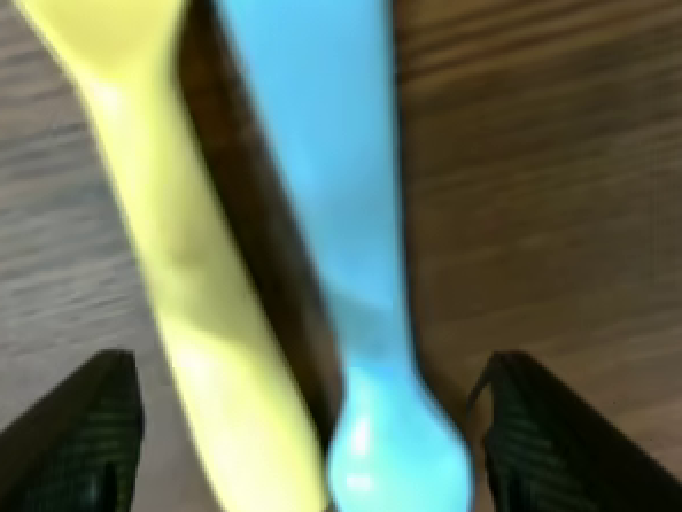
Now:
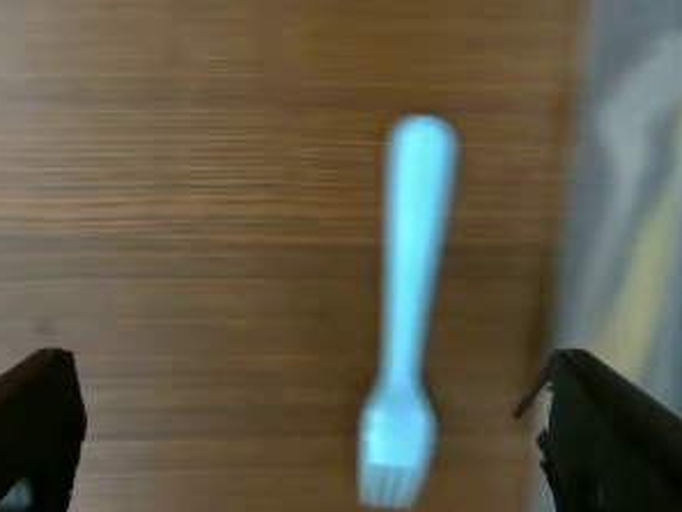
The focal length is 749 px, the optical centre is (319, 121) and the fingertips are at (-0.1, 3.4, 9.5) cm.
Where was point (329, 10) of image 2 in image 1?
out of view
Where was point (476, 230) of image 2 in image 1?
[518, 34]
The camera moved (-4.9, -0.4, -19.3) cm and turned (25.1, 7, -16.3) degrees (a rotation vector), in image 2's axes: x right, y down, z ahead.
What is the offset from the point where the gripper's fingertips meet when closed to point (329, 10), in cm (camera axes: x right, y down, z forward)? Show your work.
Same point in image 1: out of view, so can't triangulate
Depth by eye ≈ 28.5 cm
Right of the camera = (x − centre x) × depth ÷ focal length = (329 − 319) × 28.5 ÷ 749 = 0.4 cm
Down from the camera = (y − centre y) × depth ÷ focal length = (10 − 121) × 28.5 ÷ 749 = -4.2 cm
Offset = (right, down, depth) − fingertips = (0.4, -4.2, 28.5) − (-0.1, 3.4, 9.5) = (0.5, -7.6, 19.0) cm
Between the fingers? no
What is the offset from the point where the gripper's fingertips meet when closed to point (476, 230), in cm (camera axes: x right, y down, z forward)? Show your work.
Same point in image 1: (518, 34)
Lens distortion: small
With the camera's turn undone = (518, 34) rotated by (-25.1, -7, 16.3) degrees = (400, 415)
Parallax in y = 415 − 230 = 185 px
Pixels from centre = 415 − 121 = 294 px
Depth = (focal length × move down − pixels from centre × move ahead) ÷ parallax = (749 × (-0.4) − 294 × (-19.3)) ÷ 185 = (-299.6 − (-5674.2)) ÷ 185 = 5374.6 ÷ 185 = 29.1 cm
Right of the camera = (x − centre x) × depth ÷ focal length = (476 − 319) × 29.1 ÷ 749 = 6.1 cm
Down from the camera = (y − centre y) × depth ÷ focal length = (230 − 121) × 29.1 ÷ 749 = 4.2 cm
Offset = (right, down, depth) − fingertips = (6.1, 4.2, 29.1) − (-0.1, 3.4, 9.5) = (6.2, 0.8, 19.6) cm
Between the fingers? no
